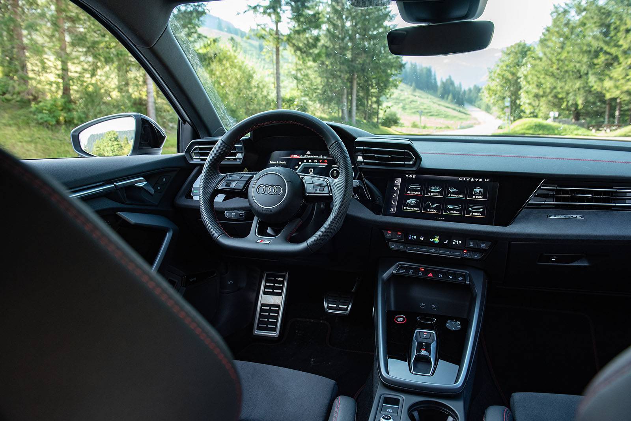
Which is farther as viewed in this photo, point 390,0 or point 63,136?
point 63,136

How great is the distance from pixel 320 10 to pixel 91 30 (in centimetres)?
139

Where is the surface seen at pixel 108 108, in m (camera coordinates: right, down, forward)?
(-1.67, -0.83, 3.62)

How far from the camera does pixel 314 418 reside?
5.54 ft

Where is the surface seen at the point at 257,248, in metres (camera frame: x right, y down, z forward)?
(-0.26, 0.17, 2.01)

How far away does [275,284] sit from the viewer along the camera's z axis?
10.2 ft

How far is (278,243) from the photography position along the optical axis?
2.01 m

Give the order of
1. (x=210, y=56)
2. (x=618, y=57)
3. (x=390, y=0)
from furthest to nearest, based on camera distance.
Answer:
(x=210, y=56), (x=618, y=57), (x=390, y=0)

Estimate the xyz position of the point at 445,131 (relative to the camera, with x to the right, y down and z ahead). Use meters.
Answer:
(0.80, -0.49, 2.73)

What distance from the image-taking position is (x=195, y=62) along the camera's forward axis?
271cm

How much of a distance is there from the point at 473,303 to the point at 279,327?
1.26 metres

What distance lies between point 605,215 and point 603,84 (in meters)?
0.76

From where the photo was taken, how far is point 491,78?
2574mm

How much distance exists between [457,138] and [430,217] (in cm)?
71

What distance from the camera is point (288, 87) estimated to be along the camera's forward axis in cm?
299

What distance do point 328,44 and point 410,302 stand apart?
1637mm

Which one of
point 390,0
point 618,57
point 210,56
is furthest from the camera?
point 210,56

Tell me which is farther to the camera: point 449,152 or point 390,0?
point 449,152

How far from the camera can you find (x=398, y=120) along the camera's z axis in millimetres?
2740

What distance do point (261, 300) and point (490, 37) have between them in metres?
2.13

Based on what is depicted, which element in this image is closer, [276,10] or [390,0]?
[390,0]

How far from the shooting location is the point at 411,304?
96.6 inches

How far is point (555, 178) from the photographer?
215 cm
